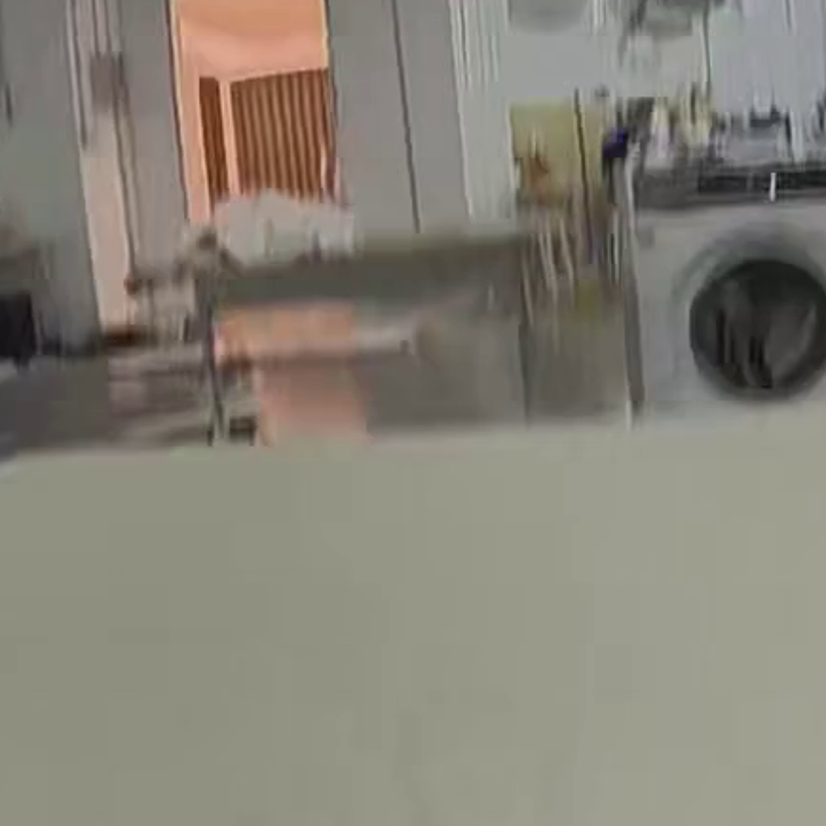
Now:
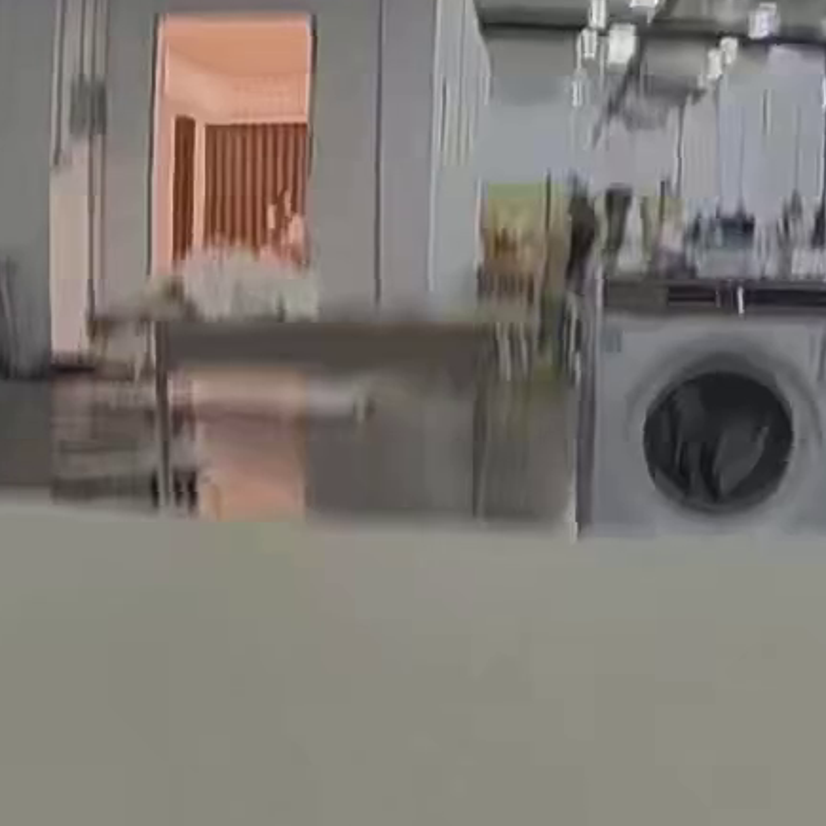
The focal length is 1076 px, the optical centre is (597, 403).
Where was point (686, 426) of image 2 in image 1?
[732, 319]
